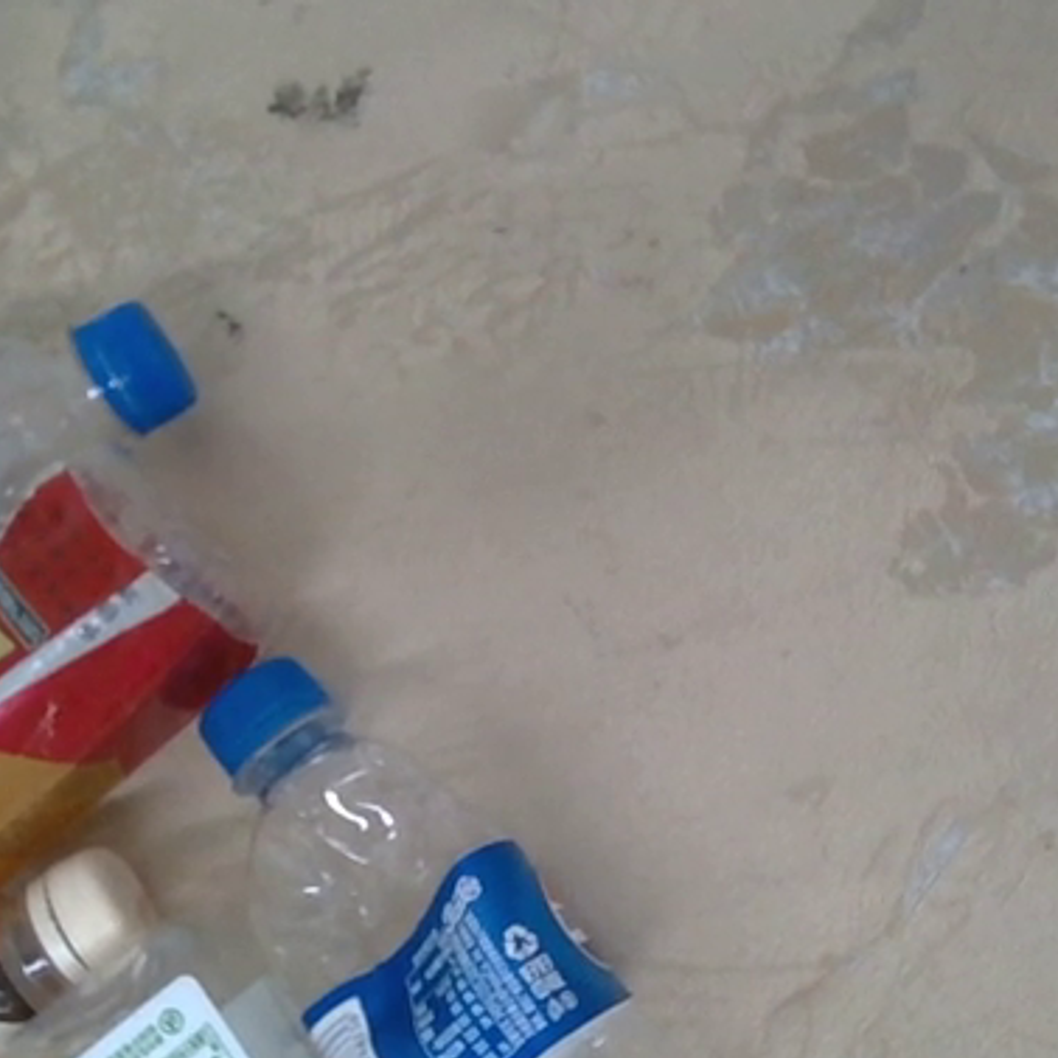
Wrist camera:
Input: For someone facing the camera, would it be right to tell them the blue cap at (127, 352) is on their left compared to the blue-capped bottle at (489, 1053)?
Output: no
Input: If x increases rightward in the image, is the image x of the blue-capped bottle at (489, 1053) minus the image x of the blue cap at (127, 352) positive or negative?
Output: positive
